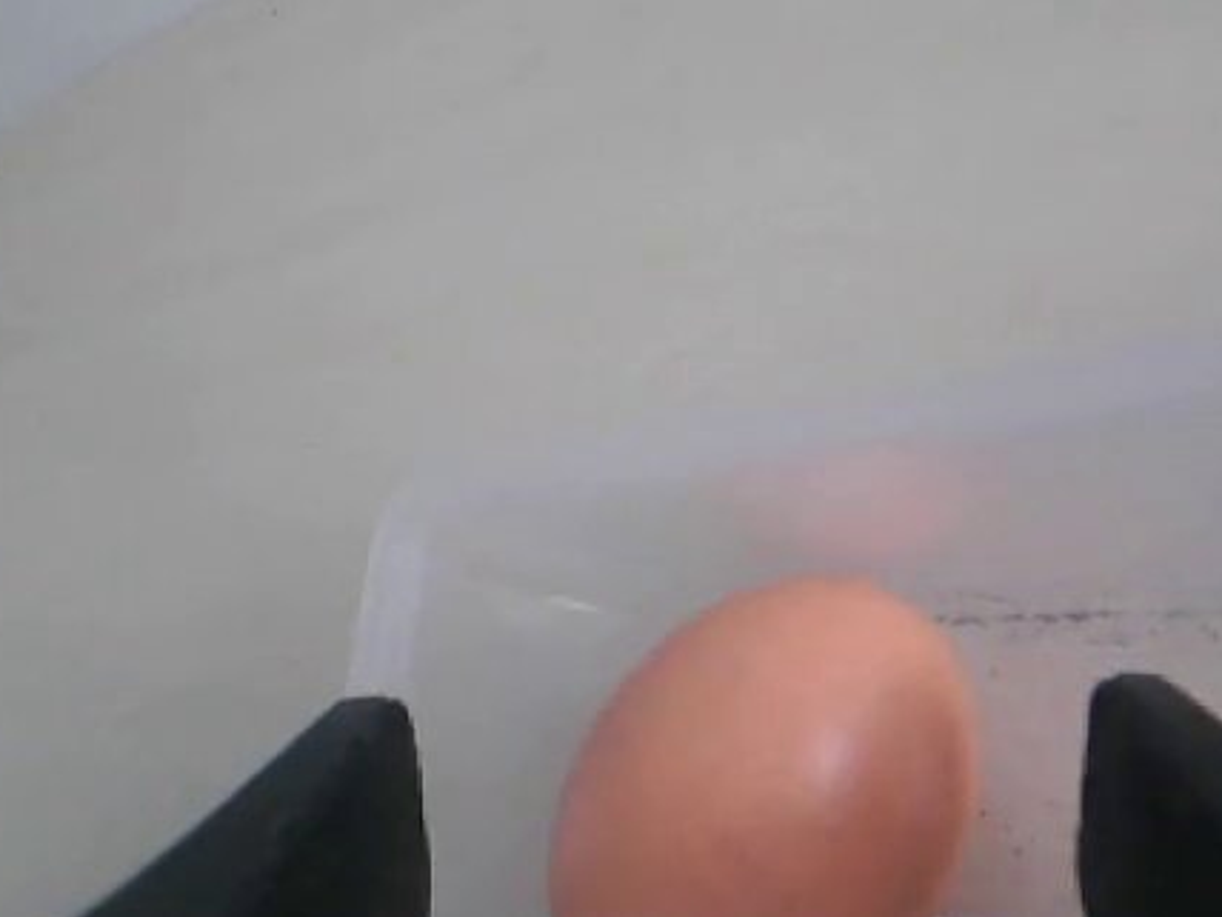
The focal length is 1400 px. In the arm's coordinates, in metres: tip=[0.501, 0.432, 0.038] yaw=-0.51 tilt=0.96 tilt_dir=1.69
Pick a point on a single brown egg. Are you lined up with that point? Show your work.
Single brown egg: at (763, 812)
Spot straight below the gripper: (952, 823)
Error right in the image ≈ -0.015 m
Error up in the image ≈ 0.001 m
Image right, in the arm's axes = (cos(yaw), sin(yaw)) = (cos(-0.51), sin(-0.51)) = (0.873, -0.488)
Image up, in the arm's axes = (-sin(yaw), cos(yaw)) = (0.488, 0.873)
Move = error right × image right + error up × image up = -0.015 × (0.873, -0.488) + 0.001 × (0.488, 0.873) = (-0.013, 0.008) m
Target = tip + move = (0.501, 0.432) + (-0.013, 0.008) = (0.488, 0.440) m
Length of the move = √((-0.013)² + 0.008²) = 0.015 m
Lined up (within 0.02 m)? 0.015 < 0.02, so yes
